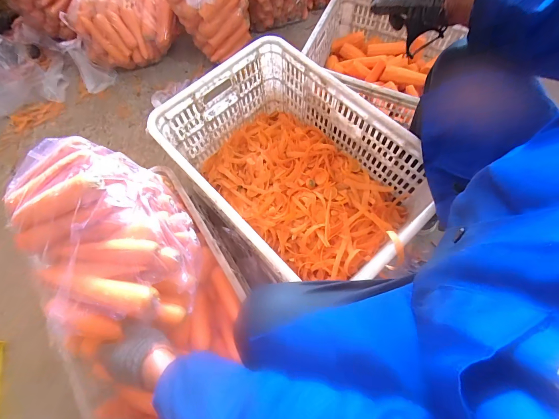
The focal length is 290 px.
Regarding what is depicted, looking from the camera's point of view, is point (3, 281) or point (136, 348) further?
point (3, 281)

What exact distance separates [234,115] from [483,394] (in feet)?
2.801

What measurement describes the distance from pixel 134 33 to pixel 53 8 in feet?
1.311

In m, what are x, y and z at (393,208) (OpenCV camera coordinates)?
(0.331, -0.003, 0.839)

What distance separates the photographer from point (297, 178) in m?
0.849

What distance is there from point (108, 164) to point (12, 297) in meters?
0.809

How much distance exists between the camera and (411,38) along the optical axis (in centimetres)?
49.3

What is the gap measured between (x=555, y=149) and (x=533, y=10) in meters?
0.242

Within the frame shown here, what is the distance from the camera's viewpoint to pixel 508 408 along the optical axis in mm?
172

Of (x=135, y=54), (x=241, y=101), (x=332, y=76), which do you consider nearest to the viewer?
(x=332, y=76)

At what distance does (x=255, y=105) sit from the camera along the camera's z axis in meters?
0.928

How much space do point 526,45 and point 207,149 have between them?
76.7 cm

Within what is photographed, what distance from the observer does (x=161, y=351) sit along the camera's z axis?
41.1 cm

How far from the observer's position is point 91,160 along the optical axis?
1.689ft

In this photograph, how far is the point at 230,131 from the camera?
0.924 m

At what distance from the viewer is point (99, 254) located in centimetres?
51.1

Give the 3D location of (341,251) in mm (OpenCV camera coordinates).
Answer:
(165, 112, 761)

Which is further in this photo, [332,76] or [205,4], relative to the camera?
[205,4]

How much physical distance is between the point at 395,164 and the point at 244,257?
18.65 inches

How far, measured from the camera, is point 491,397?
7.12 inches

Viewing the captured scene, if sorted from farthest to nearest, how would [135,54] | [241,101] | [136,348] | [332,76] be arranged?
[135,54]
[241,101]
[332,76]
[136,348]

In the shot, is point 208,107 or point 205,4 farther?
point 205,4

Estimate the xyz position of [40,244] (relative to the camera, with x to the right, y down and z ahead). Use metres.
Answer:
(-0.446, 0.064, 0.537)
